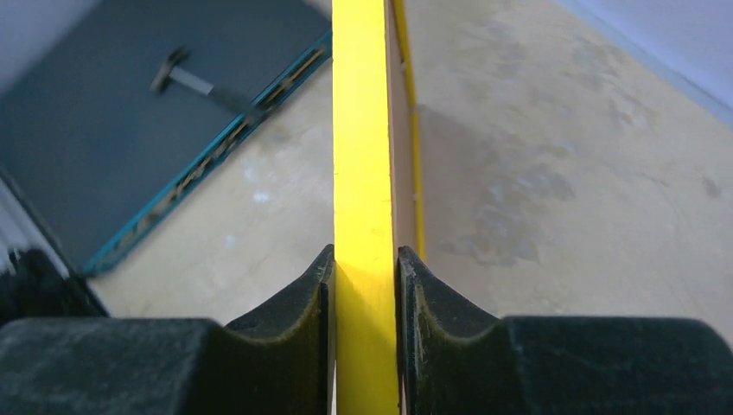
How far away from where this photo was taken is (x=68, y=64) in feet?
1.756

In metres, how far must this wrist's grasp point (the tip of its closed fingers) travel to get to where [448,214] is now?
0.318

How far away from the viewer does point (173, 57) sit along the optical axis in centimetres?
49.7

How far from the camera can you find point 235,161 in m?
0.512

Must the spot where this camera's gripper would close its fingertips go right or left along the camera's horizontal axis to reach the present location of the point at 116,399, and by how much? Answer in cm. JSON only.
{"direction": "left", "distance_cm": 1.9}

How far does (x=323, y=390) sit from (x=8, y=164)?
670mm

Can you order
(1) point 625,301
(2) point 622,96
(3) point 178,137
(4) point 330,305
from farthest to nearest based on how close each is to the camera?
(3) point 178,137, (2) point 622,96, (1) point 625,301, (4) point 330,305

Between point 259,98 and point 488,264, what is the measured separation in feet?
1.144

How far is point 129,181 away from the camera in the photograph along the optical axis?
0.487 meters

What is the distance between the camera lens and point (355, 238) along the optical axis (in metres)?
0.127

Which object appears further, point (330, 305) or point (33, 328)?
point (330, 305)

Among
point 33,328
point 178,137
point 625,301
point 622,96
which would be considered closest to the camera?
point 33,328

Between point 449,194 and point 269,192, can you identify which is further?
point 269,192

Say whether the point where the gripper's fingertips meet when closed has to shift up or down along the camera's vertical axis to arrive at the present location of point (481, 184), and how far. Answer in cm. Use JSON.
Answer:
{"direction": "up", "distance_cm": 5.1}

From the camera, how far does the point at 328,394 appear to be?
0.337 feet

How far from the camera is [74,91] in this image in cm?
52.5

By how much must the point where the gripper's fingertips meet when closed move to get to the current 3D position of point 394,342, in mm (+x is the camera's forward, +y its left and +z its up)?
(-32, -8, -25)

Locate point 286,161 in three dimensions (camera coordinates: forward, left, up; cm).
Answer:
(50.1, 11.6, 7.0)

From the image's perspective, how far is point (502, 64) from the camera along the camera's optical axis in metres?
0.477

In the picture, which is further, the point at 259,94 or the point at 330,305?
the point at 259,94

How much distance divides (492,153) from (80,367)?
468mm

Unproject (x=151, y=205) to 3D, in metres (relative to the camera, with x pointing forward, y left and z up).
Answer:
(0.477, 0.284, 0.011)

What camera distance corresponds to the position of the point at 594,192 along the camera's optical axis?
43.3cm

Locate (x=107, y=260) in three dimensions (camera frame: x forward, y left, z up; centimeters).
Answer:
(48.4, 34.7, -6.1)

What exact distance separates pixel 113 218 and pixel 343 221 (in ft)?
1.577

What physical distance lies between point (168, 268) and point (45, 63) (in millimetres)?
358

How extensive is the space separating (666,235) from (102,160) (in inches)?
27.61
